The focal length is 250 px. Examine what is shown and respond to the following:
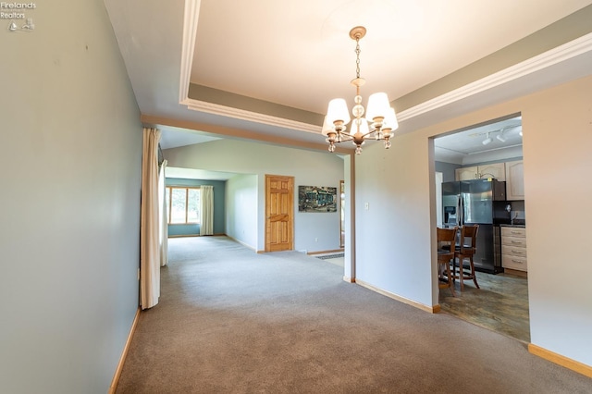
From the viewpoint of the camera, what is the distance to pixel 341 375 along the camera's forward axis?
185 cm

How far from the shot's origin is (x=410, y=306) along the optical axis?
125 inches

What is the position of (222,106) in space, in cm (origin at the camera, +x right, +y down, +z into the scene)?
(-80, -98, 268)

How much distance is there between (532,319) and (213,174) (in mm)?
8184

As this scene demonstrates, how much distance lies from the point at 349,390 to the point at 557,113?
2.73 meters

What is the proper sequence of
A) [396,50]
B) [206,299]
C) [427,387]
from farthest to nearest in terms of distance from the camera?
[206,299] → [396,50] → [427,387]

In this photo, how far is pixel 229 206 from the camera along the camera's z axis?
9.82 meters

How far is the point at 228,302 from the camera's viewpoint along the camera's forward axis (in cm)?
324

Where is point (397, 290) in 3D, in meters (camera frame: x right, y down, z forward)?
(1.39, 1.29, 3.41)

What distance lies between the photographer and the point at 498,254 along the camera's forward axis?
16.0 ft

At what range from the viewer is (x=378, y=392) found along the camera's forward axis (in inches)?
66.4

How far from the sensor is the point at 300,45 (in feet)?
6.73

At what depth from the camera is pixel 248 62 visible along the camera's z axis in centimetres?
227

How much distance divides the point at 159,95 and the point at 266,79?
1.03m

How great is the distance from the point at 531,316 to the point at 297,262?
4039mm

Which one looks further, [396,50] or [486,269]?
[486,269]

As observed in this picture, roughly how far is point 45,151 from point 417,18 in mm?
2204

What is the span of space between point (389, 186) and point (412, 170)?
404mm

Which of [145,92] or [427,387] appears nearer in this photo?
[427,387]

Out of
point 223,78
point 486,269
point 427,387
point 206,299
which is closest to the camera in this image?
point 427,387

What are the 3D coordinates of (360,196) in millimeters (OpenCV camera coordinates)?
(1066, -8, 4105)

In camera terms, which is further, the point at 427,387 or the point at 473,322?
the point at 473,322

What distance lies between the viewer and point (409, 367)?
1.95m
